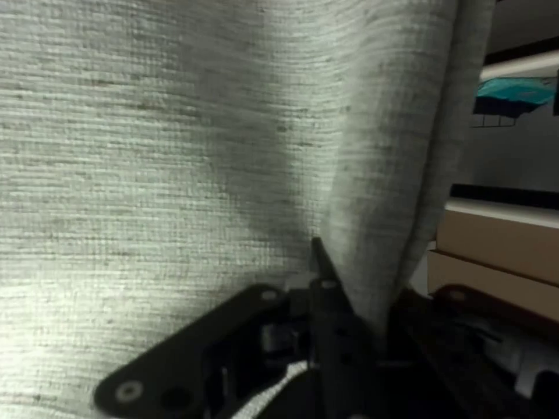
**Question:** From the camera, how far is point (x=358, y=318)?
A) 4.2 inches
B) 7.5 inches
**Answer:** A

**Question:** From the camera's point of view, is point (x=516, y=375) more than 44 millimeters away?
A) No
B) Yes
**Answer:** B

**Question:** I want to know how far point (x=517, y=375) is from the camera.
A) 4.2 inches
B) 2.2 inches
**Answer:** A

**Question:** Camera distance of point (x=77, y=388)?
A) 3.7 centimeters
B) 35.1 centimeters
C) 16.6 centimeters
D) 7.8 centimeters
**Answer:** C

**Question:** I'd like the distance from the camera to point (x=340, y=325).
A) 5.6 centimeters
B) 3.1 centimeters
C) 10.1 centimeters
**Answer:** C

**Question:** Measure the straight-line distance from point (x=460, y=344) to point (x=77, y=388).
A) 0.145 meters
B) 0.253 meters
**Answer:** A

